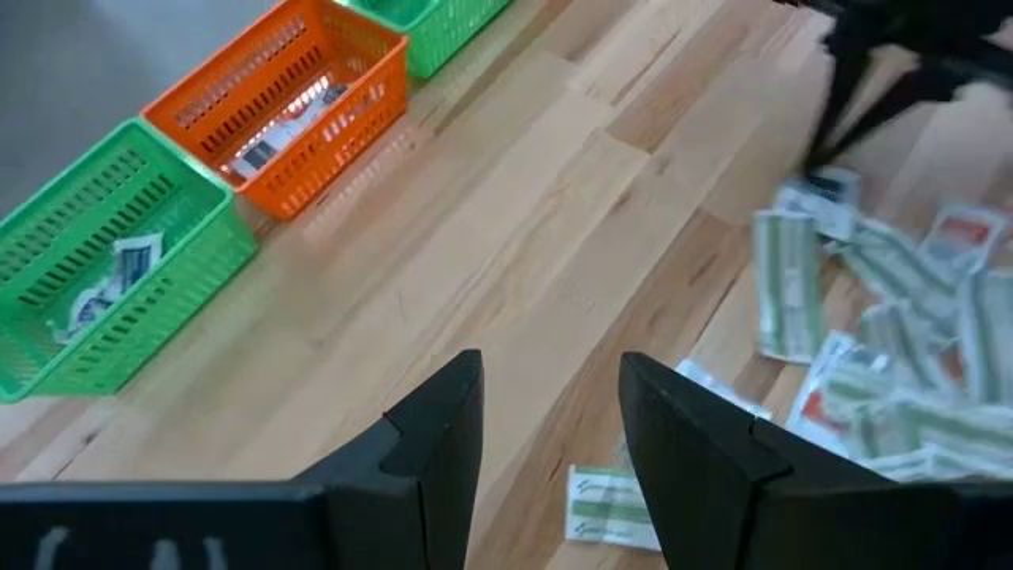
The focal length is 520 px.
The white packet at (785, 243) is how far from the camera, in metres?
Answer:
It's roughly 0.302 metres from the lens.
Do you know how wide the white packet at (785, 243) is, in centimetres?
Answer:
Around 3.3 centimetres across.
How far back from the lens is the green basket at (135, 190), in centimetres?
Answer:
I'd say 34.3 centimetres.
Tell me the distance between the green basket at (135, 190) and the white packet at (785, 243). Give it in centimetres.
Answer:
The distance is about 42.0 centimetres.
